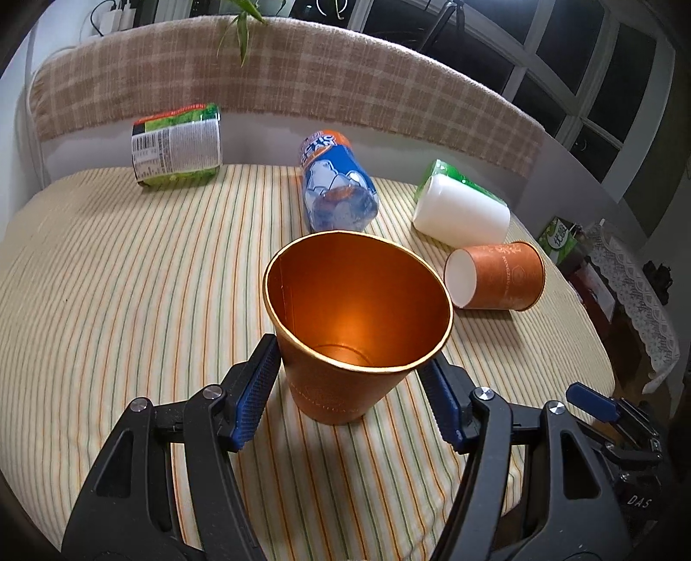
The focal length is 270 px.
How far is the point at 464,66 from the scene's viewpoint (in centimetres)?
90.4

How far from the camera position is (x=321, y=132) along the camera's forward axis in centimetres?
27.2

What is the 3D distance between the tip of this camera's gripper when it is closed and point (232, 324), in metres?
0.082

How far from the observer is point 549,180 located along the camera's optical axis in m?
0.501

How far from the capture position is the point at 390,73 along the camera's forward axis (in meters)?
0.279

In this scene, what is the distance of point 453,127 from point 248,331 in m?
0.417

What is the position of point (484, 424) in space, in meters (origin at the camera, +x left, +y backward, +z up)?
(-0.041, -0.061, -0.044)

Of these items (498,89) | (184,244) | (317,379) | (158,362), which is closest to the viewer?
(317,379)

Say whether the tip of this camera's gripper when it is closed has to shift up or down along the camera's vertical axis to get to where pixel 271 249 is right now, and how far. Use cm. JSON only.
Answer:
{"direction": "up", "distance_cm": 5.5}

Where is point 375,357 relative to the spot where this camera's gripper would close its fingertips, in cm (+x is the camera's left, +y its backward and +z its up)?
(-1.7, -1.8, -1.4)

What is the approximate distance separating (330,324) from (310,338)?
14 millimetres

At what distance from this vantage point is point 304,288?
0.128 meters

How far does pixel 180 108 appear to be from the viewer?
242mm

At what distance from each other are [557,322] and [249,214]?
1.291ft

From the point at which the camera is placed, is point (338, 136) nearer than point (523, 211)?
Yes

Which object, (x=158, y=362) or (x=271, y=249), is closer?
(x=158, y=362)

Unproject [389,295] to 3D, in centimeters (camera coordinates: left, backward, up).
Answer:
(-2.2, -13.4, -1.1)

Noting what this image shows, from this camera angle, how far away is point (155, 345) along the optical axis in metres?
0.134

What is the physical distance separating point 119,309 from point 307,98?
0.315 meters

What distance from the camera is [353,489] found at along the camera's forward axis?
0.113m

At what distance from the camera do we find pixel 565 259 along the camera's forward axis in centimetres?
60.5

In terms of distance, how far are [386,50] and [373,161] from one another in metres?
0.177

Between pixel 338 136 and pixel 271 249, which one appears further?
pixel 338 136

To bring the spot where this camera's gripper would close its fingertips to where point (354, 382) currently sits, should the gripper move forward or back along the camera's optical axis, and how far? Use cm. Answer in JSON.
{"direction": "back", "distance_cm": 4.9}

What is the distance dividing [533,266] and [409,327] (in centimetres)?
16.8

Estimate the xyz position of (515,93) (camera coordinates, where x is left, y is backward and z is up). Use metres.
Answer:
(-0.916, -0.974, 0.980)

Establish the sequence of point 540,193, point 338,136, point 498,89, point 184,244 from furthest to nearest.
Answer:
point 498,89, point 540,193, point 338,136, point 184,244
